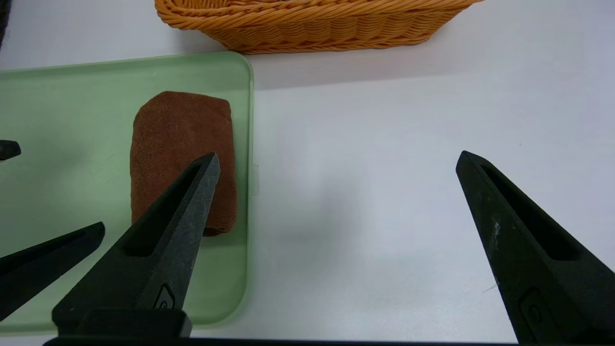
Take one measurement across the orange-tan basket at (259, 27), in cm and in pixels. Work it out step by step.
Physical size ≈ 24.6 cm
Edges: (173, 27), (440, 27)
Size in the image = 440 - 173 = 267 px
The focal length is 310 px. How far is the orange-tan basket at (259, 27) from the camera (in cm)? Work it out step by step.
Depth = focal length · physical size / size in the image = 310 · 24.6 / 267 = 28.6 cm
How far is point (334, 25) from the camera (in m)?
0.285
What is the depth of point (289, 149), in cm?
30.4
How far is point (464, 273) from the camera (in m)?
0.254
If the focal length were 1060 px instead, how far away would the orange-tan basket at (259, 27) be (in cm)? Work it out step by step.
Depth = focal length · physical size / size in the image = 1060 · 24.6 / 267 = 97.7 cm
